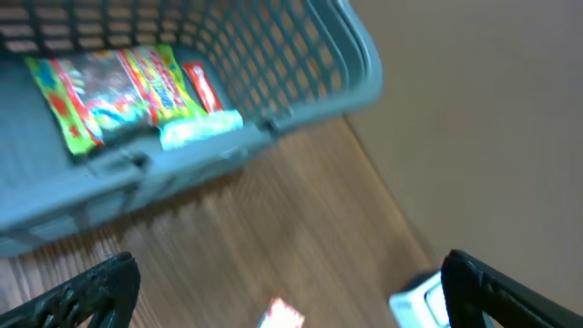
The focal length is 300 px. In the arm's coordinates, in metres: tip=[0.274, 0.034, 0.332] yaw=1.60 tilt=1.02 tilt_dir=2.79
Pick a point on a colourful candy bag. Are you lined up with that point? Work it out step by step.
Colourful candy bag: at (119, 87)
Where the gripper would land if it went straight down: (146, 296)
Error right in the image ≈ -0.090 m
Error up in the image ≈ 0.245 m
Image right, in the arm's axes = (cos(yaw), sin(yaw)) = (cos(1.60), sin(1.60)) = (-0.029, 1.000)
Image up, in the arm's axes = (-sin(yaw), cos(yaw)) = (-1.000, -0.029)
Move = error right × image right + error up × image up = -0.090 × (-0.029, 1.000) + 0.245 × (-1.000, -0.029) = (-0.242, -0.097) m
New position = tip + move = (0.274, 0.034) + (-0.242, -0.097) = (0.032, -0.063) m
Distance to move = √((-0.242)² + (-0.097)²) = 0.261 m
Lined up (within 0.02 m)? 0.261 ≥ 0.02, so no
